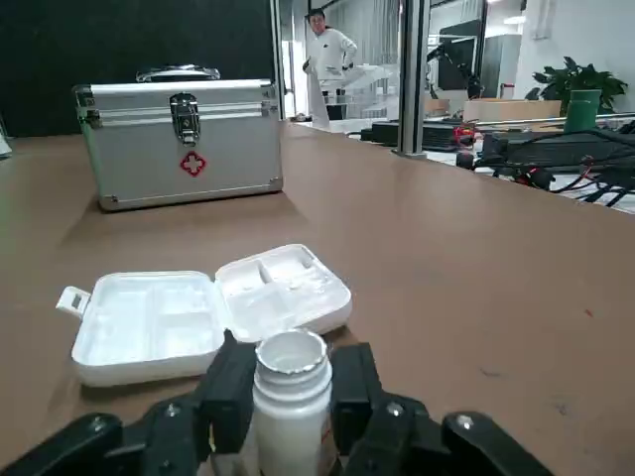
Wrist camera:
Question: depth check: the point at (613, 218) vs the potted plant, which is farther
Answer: My answer is the potted plant.

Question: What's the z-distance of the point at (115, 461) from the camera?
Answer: Around 90 mm.

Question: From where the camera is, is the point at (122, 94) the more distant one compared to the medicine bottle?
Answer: Yes.

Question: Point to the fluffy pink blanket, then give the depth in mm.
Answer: This photo doesn't show any fluffy pink blanket.

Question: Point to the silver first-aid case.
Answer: (180, 139)

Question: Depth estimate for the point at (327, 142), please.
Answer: 1080 mm, roughly.

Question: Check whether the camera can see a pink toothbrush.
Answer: No.

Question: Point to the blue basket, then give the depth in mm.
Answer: I can't see the blue basket here.

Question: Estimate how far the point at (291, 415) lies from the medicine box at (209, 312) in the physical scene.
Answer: My estimate is 142 mm.

